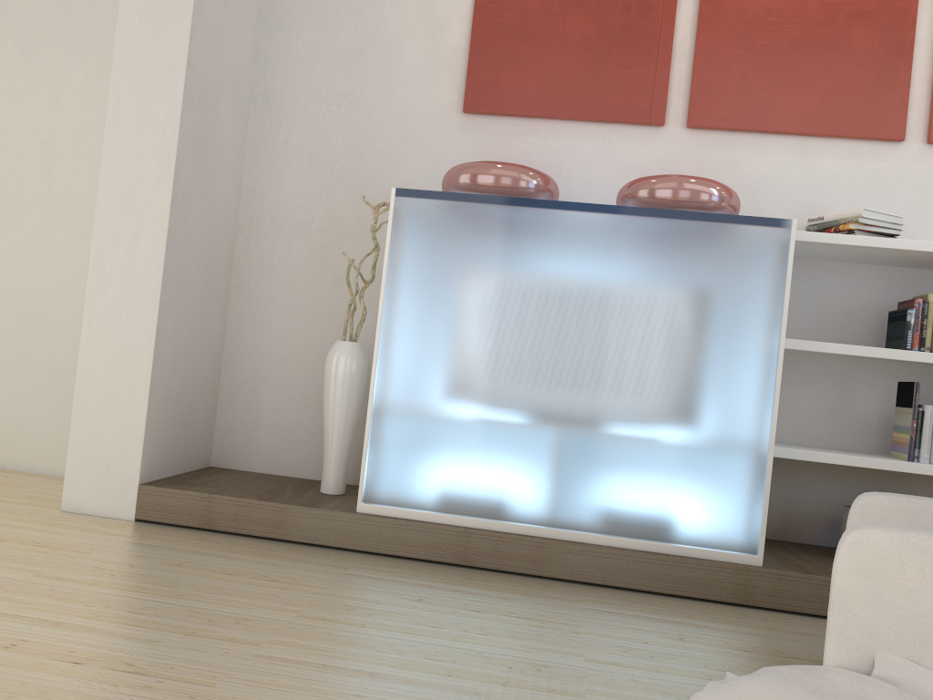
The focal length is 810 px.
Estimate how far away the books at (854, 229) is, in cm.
362.6
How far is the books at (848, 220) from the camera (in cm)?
364.5
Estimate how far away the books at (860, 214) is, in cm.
364.6
